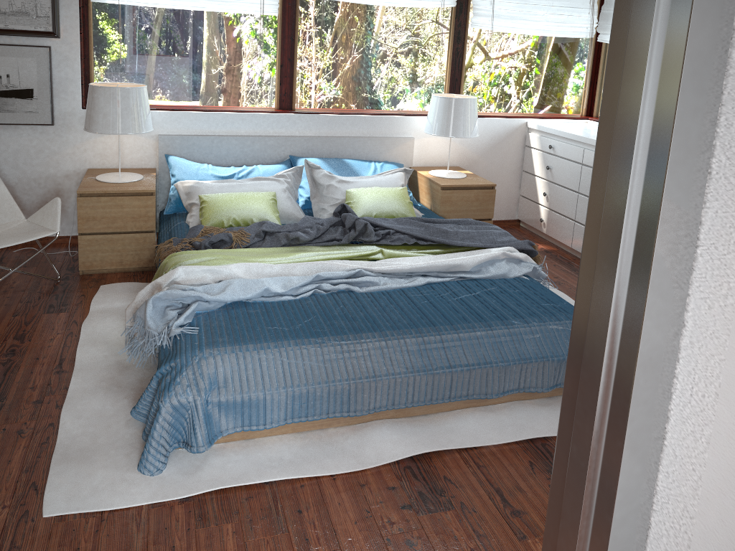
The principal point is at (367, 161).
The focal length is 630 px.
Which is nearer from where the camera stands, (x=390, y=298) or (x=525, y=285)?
(x=390, y=298)

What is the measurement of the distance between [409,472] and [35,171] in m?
3.15

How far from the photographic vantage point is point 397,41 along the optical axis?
15.8 feet

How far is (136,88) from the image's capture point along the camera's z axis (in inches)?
148

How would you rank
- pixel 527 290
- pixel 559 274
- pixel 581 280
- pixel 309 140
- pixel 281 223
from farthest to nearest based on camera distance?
1. pixel 309 140
2. pixel 559 274
3. pixel 281 223
4. pixel 527 290
5. pixel 581 280

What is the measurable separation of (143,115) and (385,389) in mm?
2320

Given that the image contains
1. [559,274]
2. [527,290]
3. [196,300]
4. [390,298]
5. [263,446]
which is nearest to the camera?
[263,446]

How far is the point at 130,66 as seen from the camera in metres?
4.25

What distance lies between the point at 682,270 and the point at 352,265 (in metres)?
2.51

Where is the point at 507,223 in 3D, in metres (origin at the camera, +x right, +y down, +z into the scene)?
(1.18, 0.52, 5.27)

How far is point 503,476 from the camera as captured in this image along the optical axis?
7.19 ft

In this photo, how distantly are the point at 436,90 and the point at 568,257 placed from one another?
162 centimetres

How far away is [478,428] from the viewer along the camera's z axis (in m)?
2.42

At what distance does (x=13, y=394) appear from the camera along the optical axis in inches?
98.0

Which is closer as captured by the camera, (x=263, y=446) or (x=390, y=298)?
(x=263, y=446)

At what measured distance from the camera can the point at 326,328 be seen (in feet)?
8.37

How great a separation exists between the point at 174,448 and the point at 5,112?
107 inches

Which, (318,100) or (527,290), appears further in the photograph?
(318,100)

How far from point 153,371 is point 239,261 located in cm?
60

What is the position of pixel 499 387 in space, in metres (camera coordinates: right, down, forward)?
(0.54, 0.92, 2.55)

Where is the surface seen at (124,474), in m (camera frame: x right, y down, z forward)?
(-0.80, 1.03, 2.06)

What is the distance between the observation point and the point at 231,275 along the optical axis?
9.35 feet

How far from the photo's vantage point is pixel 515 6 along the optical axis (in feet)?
16.5
